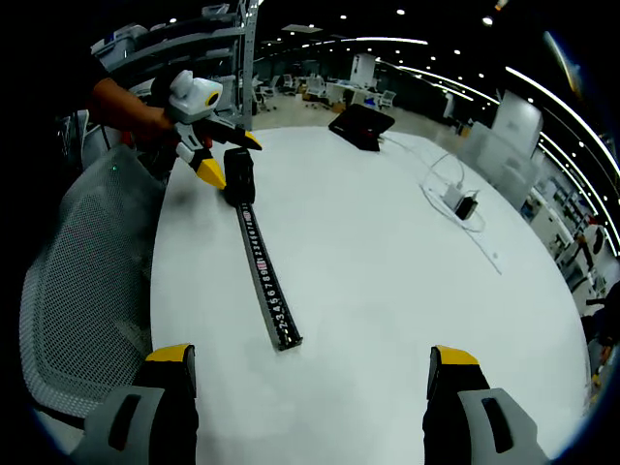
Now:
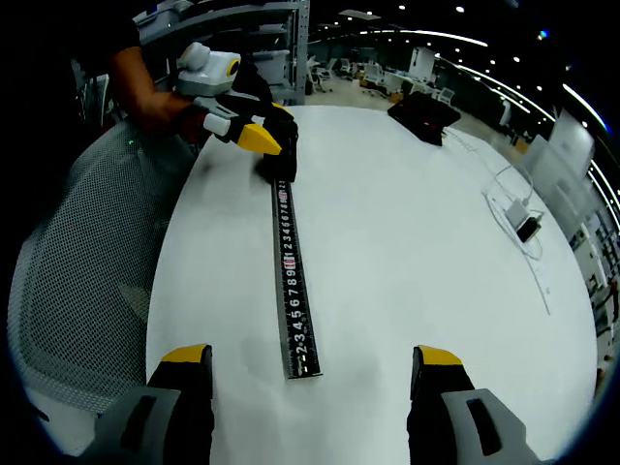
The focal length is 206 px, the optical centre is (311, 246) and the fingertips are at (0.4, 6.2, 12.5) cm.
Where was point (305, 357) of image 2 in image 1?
[287, 330]
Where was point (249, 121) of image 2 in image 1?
[208, 155]
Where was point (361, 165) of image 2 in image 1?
[309, 180]
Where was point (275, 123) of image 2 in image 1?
[232, 156]
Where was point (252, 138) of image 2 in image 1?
[207, 173]
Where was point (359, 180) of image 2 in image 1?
[309, 193]
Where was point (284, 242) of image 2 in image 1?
[255, 251]
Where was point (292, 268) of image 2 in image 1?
[264, 269]
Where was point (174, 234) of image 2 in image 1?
[160, 257]
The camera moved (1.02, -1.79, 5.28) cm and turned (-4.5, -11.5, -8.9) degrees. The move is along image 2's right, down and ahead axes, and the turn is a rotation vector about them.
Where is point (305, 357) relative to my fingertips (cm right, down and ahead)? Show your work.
Same point in image 1: (287, 330)
Lens distortion: too large to triangulate
Depth ≈ 13.9 cm
Right of the camera ≈ -0.5 cm
Down from the camera ≈ 8.4 cm
From the fingertips = (right, down, depth) - fingertips = (-0.5, 8.4, 13.9) - (0.4, 6.2, 12.5) = (-0.9, 2.2, 1.4) cm
Between the fingers? no
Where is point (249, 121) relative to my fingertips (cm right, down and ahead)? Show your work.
Same point in image 1: (208, 155)
Lens distortion: too large to triangulate
Depth ≈ 19.9 cm
Right of the camera ≈ -7.2 cm
Down from the camera ≈ -14.5 cm
From the fingertips = (right, down, depth) - fingertips = (-7.2, -14.5, 19.9) - (0.4, 6.2, 12.5) = (-7.6, -20.7, 7.4) cm
Between the fingers? no
